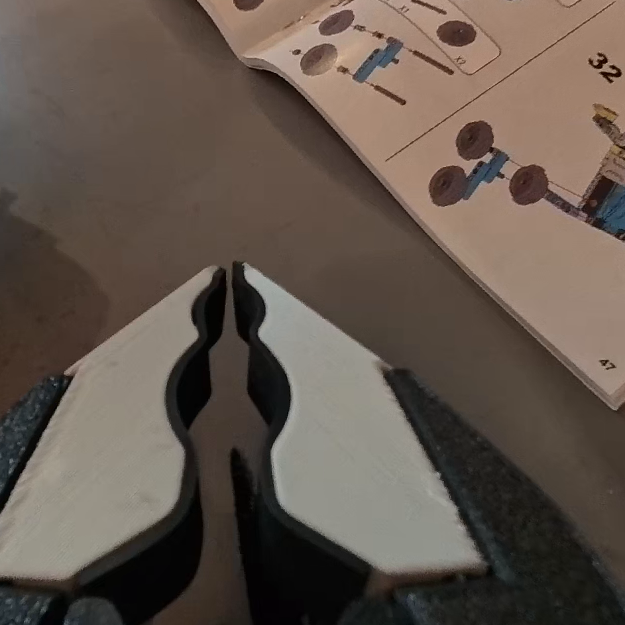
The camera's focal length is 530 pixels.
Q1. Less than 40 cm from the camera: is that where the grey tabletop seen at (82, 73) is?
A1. yep

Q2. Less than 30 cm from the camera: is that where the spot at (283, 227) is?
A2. yep

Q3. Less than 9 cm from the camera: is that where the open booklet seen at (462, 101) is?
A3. nope

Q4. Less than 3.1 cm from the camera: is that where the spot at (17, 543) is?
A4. nope

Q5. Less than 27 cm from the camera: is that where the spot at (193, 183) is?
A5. yep

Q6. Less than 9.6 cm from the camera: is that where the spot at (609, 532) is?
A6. nope

